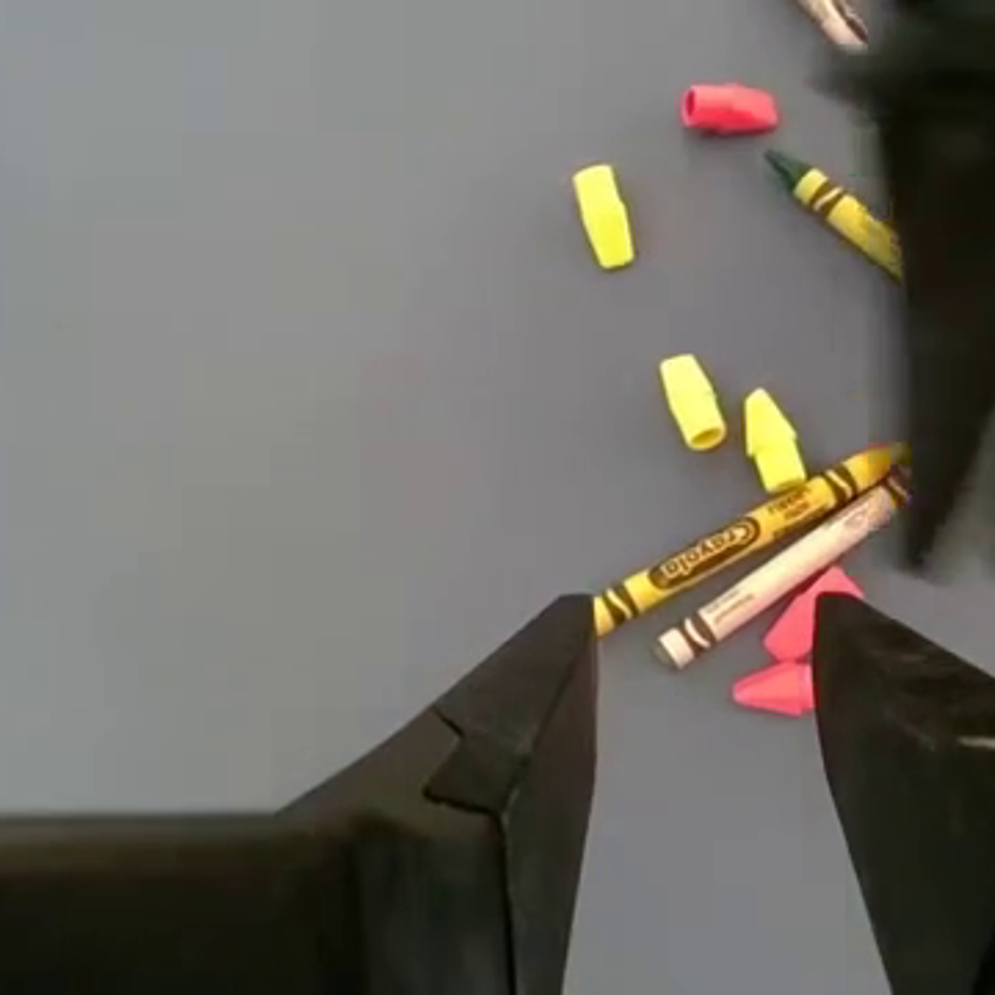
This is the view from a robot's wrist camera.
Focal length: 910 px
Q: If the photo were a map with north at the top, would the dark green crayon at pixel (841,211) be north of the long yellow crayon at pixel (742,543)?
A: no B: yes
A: B: yes
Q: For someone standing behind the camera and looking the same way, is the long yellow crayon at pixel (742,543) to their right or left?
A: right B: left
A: A: right
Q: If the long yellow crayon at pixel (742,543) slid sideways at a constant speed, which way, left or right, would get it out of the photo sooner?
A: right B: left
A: A: right
